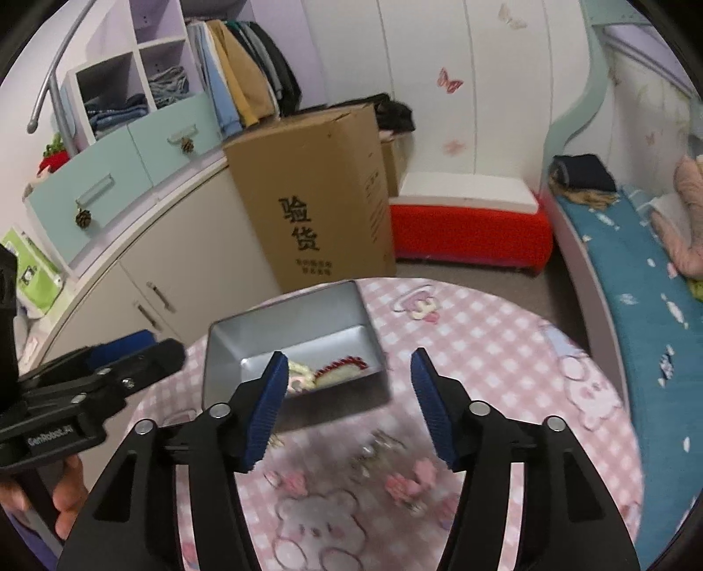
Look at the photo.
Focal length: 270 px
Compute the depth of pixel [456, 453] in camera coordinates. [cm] The depth is 6.0 cm.
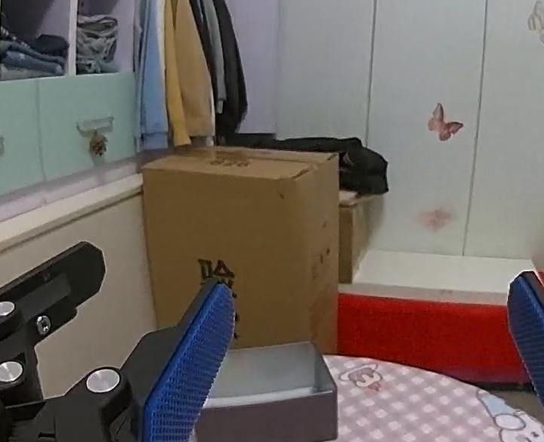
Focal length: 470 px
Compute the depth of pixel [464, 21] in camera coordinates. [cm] The depth is 141.7 cm.
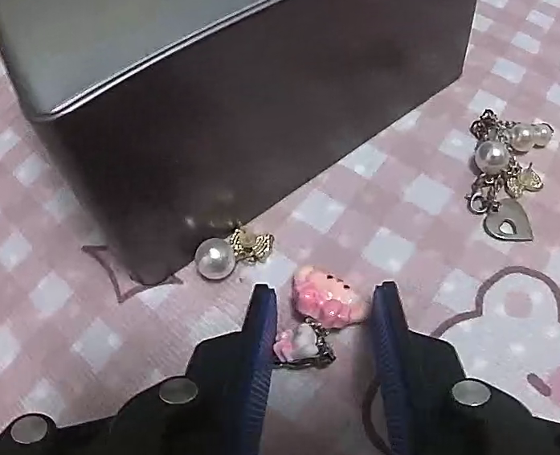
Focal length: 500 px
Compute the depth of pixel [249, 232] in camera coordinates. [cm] The depth is 14.7 cm.
